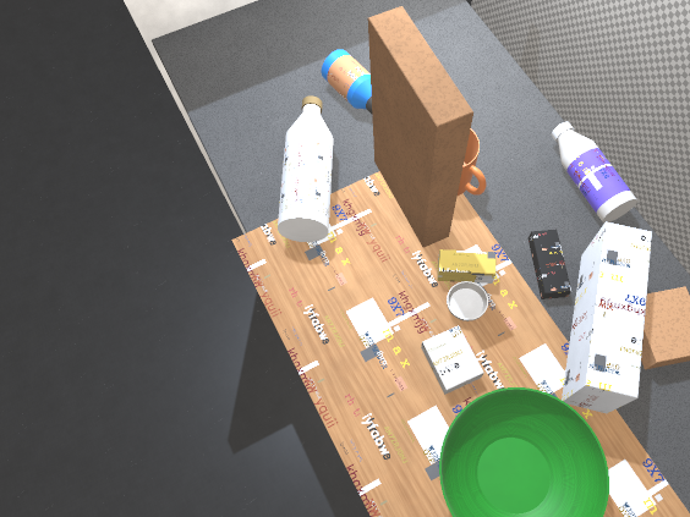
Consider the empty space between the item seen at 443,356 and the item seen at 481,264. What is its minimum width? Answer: 3 in
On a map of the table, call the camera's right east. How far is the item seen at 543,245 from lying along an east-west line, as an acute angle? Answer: 86 deg
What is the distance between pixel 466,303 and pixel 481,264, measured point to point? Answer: 2 in
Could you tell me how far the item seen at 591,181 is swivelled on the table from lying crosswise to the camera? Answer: 67 deg
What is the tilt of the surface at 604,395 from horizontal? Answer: 89 deg
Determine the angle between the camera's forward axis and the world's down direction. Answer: 26 deg
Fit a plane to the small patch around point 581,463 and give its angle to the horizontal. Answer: 46 deg
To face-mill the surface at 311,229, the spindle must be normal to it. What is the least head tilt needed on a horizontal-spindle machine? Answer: 0 deg
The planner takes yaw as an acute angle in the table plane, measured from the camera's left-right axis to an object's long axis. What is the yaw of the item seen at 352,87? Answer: 52 deg
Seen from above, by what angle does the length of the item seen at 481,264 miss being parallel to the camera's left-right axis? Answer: 5 deg
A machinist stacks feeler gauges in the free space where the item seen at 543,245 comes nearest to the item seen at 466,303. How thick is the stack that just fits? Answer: 3 in
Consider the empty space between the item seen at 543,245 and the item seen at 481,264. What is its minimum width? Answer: 2 in
